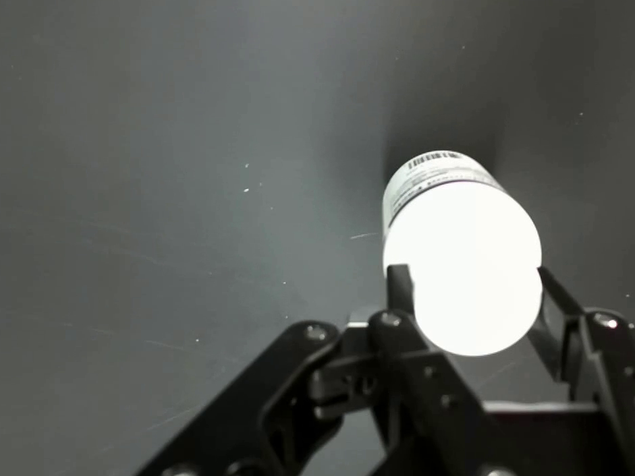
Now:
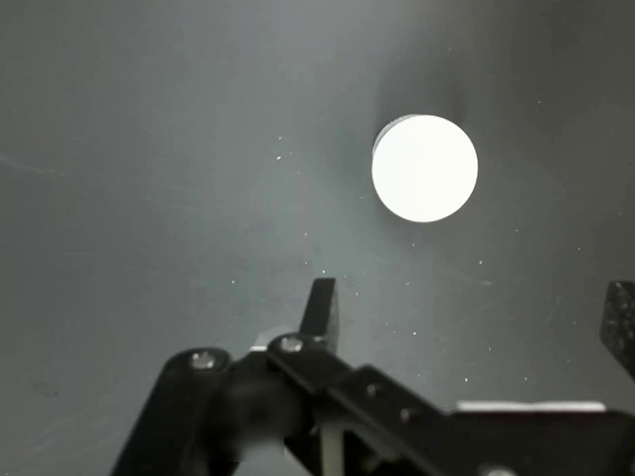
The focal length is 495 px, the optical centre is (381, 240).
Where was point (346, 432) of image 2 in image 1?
on the gripper
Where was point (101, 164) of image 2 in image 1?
[26, 202]
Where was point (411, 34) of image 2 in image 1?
[413, 29]
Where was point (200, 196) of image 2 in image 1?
[151, 238]
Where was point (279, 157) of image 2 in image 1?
[247, 189]
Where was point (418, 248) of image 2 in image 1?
hidden
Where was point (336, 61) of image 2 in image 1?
[316, 66]
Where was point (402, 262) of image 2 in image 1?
hidden
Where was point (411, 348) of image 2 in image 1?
hidden
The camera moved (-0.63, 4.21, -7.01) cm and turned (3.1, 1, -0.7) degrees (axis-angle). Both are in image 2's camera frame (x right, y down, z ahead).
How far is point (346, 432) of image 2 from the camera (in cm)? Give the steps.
In image 1: it moves with the camera, so can't triangulate
Depth by eye ~ 9.3 cm
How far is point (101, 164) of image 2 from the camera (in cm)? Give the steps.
In image 1: (26, 202)
Lens distortion: small
With the camera's turn undone = (26, 202) rotated by (-3.1, -1, 0.7) degrees = (14, 224)
Shift in x = 14 - 101 = -87 px
Pixels from centre = 14 - 381 = -367 px
Depth = (focal length * move right - pixels from centre * move ahead) / shift = (495 * (-0.63) - (-367) * (-7.01)) / (-87) = (-311.85 - 2572.67) / (-87) = -2884.52 / (-87) = 33.2 cm
